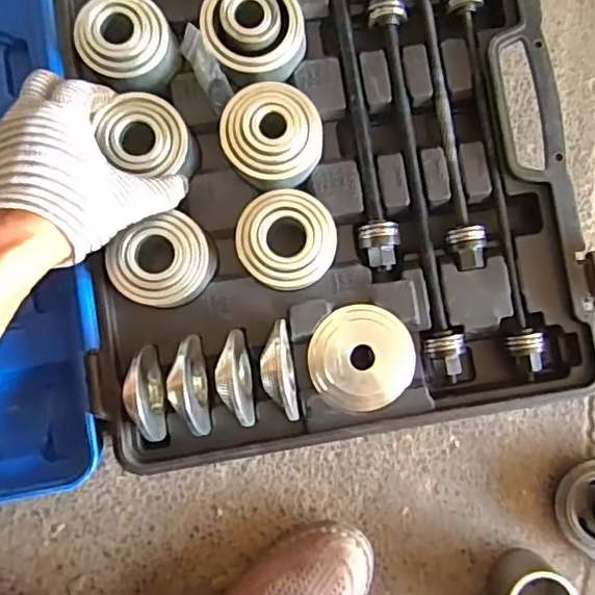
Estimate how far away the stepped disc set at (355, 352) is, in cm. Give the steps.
Opposite edges: (307, 358), (417, 358)
Real span ≈ 8.9 cm
Apparent span = 417 − 307 = 110 px
Focal length ≈ 610 px
Distance = focal length × real span / apparent span = 610 × 8.9 / 110 = 49.4 cm
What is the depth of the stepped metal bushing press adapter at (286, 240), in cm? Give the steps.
Opposite edges: (234, 240), (337, 240)
Real span ≈ 8.2 cm
Apparent span = 337 − 234 = 103 px
Distance = focal length × real span / apparent span = 610 × 8.2 / 103 = 48.6 cm
